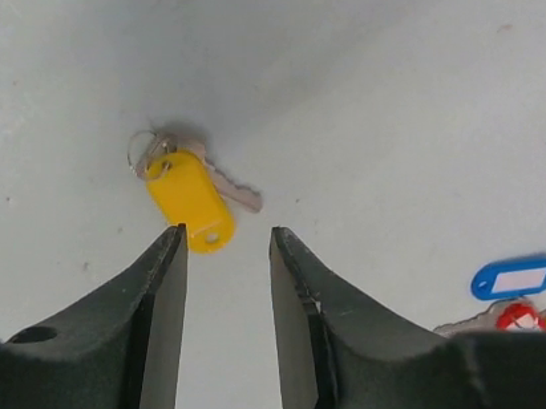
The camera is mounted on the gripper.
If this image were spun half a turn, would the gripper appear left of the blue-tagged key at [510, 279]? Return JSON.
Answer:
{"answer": "no"}
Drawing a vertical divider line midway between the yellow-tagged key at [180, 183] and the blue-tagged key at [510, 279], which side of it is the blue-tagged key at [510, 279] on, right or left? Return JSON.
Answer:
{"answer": "right"}
